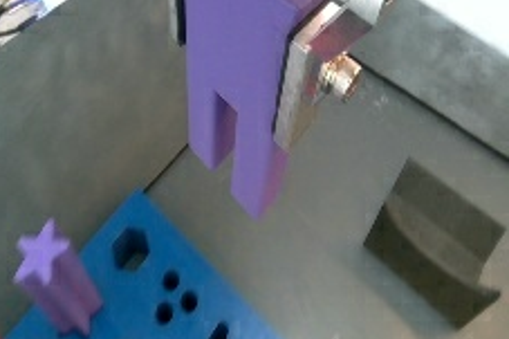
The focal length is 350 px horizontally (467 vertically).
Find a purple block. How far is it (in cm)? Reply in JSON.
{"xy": [52, 272], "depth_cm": 27.9}
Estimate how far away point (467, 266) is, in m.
0.420
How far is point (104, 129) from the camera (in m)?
0.450
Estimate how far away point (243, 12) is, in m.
0.124
